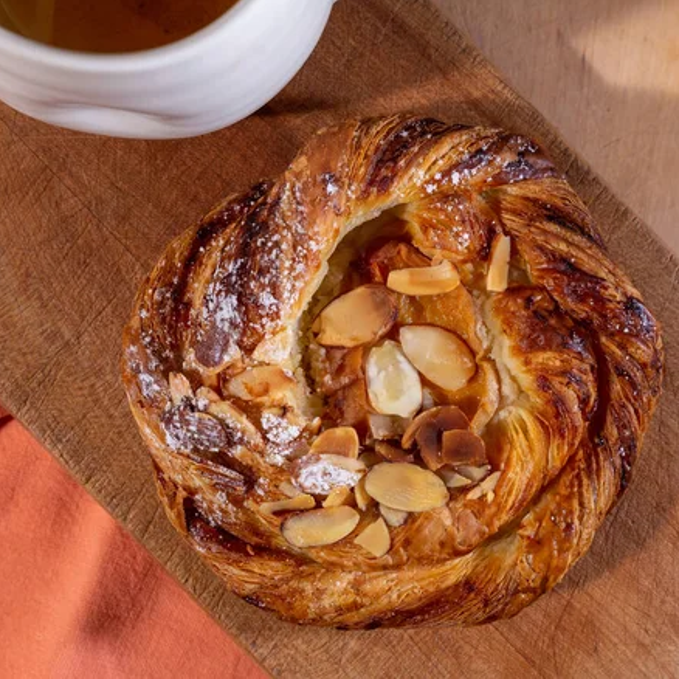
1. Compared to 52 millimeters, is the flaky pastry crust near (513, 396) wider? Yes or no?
yes
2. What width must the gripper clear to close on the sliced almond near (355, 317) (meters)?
0.012
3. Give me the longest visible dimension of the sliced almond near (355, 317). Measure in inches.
0.7
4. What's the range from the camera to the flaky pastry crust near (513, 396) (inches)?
14.2
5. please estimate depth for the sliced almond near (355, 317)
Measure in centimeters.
35.8
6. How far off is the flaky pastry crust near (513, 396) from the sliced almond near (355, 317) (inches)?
1.5
